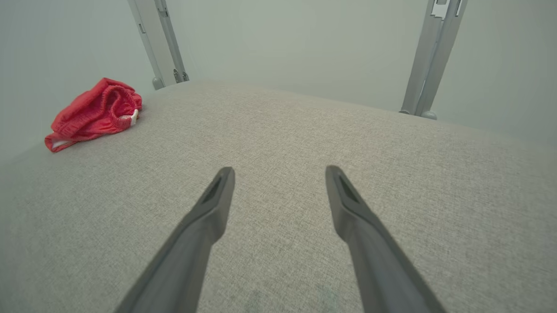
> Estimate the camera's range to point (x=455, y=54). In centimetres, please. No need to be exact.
53 centimetres
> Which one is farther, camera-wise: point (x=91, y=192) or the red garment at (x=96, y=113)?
the red garment at (x=96, y=113)
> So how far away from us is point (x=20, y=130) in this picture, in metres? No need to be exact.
0.69 metres
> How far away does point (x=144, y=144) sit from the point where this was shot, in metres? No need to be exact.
0.33 metres
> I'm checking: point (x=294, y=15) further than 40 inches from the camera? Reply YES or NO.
NO
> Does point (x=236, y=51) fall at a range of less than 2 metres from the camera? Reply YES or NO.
YES
